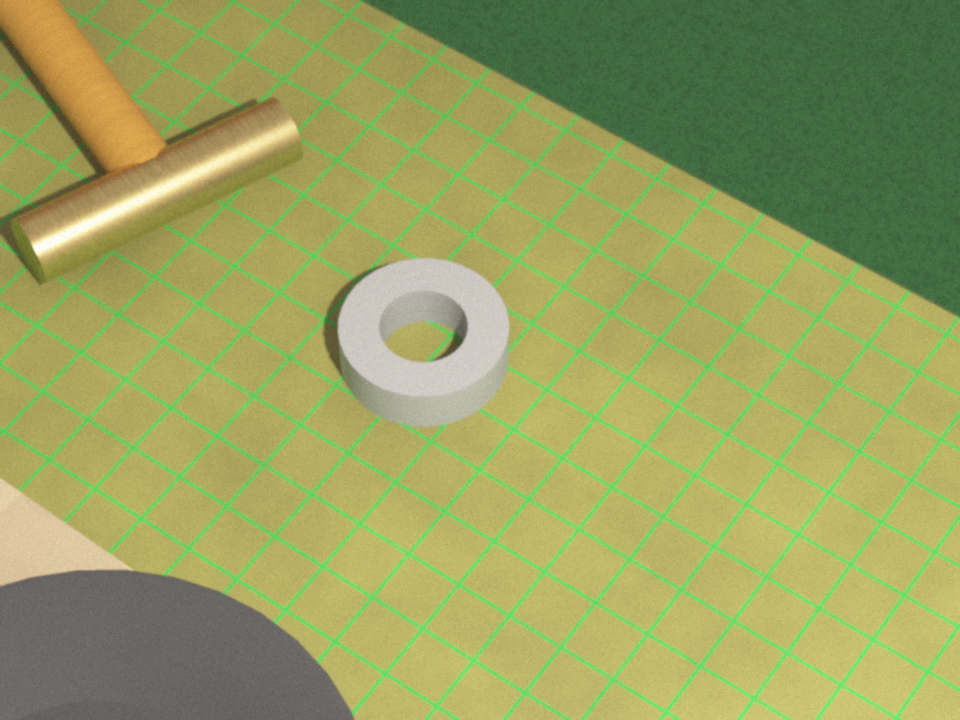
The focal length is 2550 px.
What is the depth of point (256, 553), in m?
0.883
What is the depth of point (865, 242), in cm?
174.0
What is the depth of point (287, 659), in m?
0.837
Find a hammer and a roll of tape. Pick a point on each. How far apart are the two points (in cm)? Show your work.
Hammer: at (128, 149), depth ≈ 95.6 cm
Roll of tape: at (423, 382), depth ≈ 90.2 cm
Gap in the image plane ≈ 14.1 cm
Depth gap = 95.6 - 90.2 = 5.4 cm
Straight-line distance = √(gap in the image plane² + depth gap²) = √(14.1² + 5.4²) = 15.1 cm
